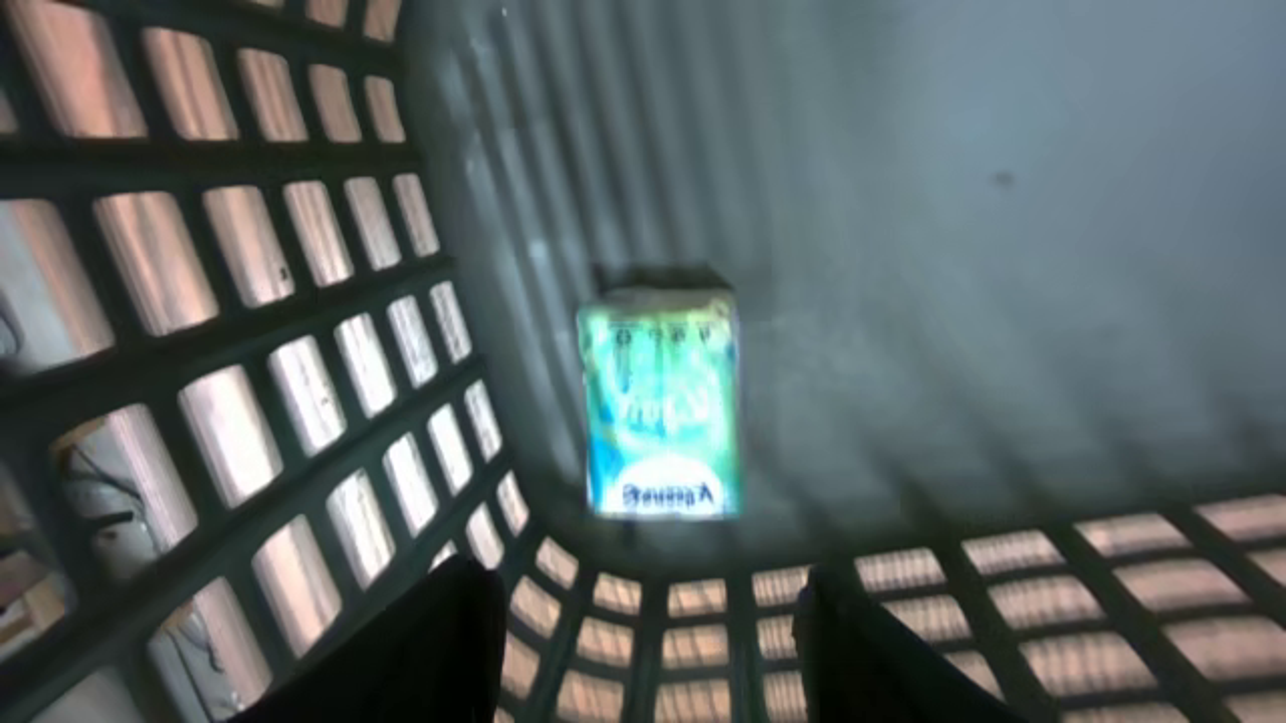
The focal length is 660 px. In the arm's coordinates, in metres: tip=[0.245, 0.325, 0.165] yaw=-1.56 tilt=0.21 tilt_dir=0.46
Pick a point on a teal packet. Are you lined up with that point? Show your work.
Teal packet: at (658, 334)
Going straight down, the gripper lands at: (678, 374)
Error right in the image ≈ -0.006 m
Error up in the image ≈ 0.013 m
Image right, in the arm's axes = (cos(yaw), sin(yaw)) = (cos(-1.56), sin(-1.56)) = (0.011, -1.000)
Image up, in the arm's axes = (-sin(yaw), cos(yaw)) = (1.000, 0.011)
Move = error right × image right + error up × image up = -0.006 × (0.011, -1.000) + 0.013 × (1.000, 0.011) = (0.013, 0.006) m
New position = tip + move = (0.245, 0.325) + (0.013, 0.006) = (0.258, 0.331) m
Length of the move = √(0.013² + 0.006²) = 0.014 m
Lined up (within 0.02 m)? 0.014 < 0.02, so yes
